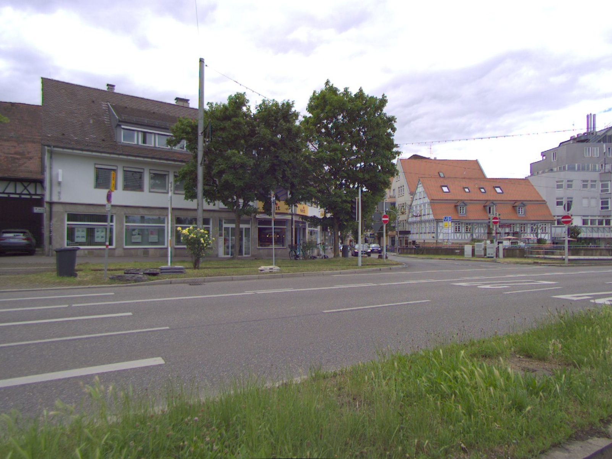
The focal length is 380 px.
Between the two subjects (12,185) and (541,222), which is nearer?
(12,185)

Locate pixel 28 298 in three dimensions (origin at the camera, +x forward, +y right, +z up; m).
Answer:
(8.22, -6.17, -1.46)

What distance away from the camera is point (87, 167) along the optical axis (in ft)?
76.1

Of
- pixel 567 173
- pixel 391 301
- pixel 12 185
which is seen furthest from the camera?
pixel 567 173

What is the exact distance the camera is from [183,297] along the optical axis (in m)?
8.70

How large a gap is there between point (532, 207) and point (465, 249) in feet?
103

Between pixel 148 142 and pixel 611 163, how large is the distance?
78372 millimetres

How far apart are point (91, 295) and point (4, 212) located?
3270cm

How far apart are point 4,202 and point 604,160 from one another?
88.3 meters

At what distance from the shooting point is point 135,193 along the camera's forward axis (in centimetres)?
2487

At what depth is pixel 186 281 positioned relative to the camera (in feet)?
38.5

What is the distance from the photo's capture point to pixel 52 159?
72.6 feet

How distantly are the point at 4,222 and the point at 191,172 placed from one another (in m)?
22.5

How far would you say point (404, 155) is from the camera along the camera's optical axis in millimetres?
76267

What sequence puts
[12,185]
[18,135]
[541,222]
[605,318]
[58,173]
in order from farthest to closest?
[541,222] > [18,135] > [12,185] > [58,173] > [605,318]

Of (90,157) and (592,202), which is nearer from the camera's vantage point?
(90,157)

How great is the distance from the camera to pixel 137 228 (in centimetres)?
2528

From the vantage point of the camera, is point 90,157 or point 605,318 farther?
point 90,157

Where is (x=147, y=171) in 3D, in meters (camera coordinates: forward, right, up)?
(25.38, -10.80, 3.76)

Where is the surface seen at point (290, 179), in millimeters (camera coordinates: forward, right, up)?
(22957, -976, 2901)

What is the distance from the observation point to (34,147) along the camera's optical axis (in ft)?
115

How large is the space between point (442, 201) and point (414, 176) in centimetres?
1578

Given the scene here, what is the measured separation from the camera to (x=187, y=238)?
49.4 feet
